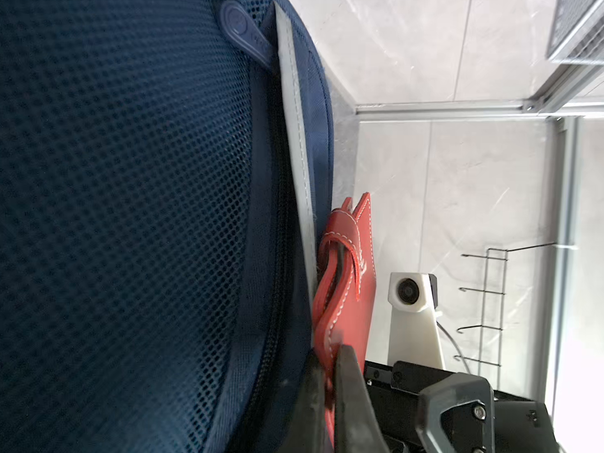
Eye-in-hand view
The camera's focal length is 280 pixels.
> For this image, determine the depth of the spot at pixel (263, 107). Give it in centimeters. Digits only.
10.2
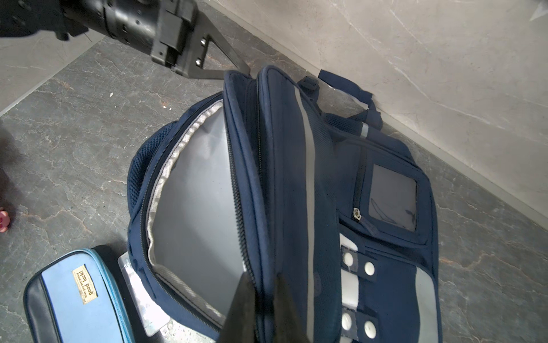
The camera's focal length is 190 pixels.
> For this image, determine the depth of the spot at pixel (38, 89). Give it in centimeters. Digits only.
43.3
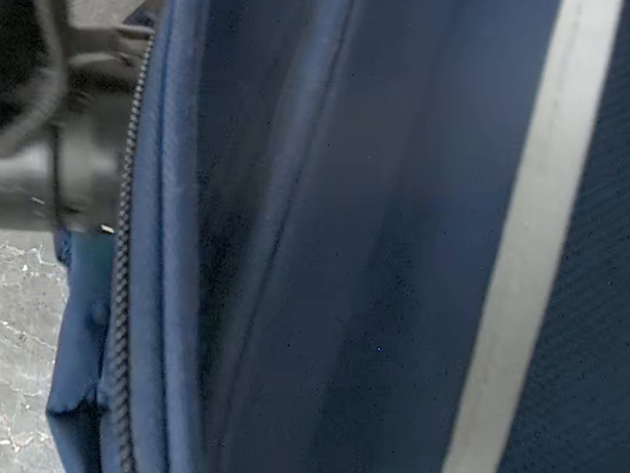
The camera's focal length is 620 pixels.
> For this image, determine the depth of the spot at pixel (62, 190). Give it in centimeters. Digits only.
13.5
